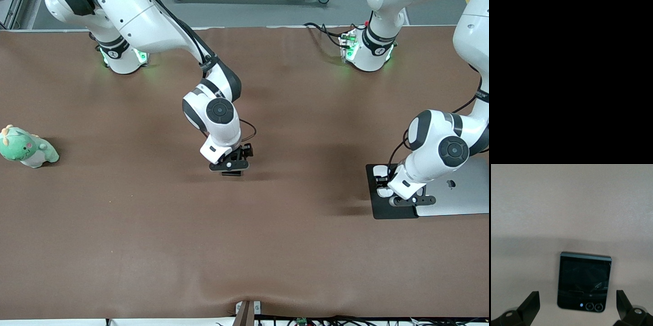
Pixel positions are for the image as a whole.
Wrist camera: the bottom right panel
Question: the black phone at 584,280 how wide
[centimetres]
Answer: 7.2

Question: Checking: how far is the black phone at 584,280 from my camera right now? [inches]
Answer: 7.4

